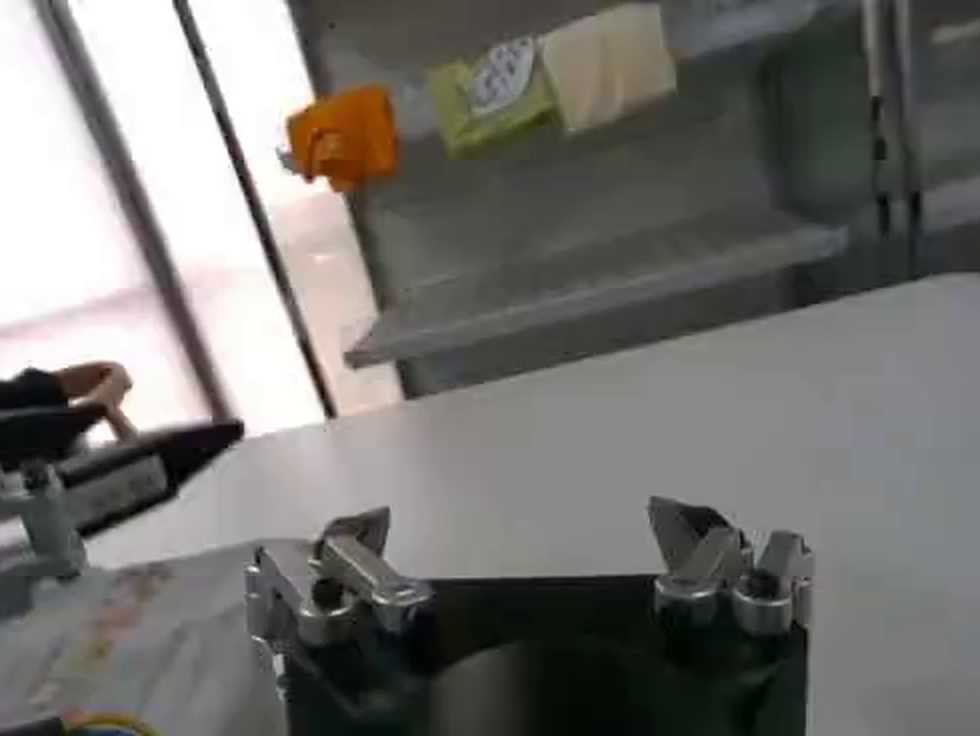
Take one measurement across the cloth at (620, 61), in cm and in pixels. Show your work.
Physical span ≈ 18.5 cm
Edge pixels: (552, 85), (666, 46)
Apparent span = sqrt((666 - 552)^2 + (85 - 46)^2) = 120 px
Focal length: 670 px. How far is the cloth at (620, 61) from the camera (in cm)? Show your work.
Distance from the camera = focal length * physical span / apparent span = 670 * 18.5 / 120 = 103.3 cm
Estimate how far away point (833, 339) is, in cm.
54.0
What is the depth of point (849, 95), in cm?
100.2
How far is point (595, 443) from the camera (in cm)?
48.2
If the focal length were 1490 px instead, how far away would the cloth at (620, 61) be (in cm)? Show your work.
Distance from the camera = focal length * physical span / apparent span = 1490 * 18.5 / 120 = 229.7 cm
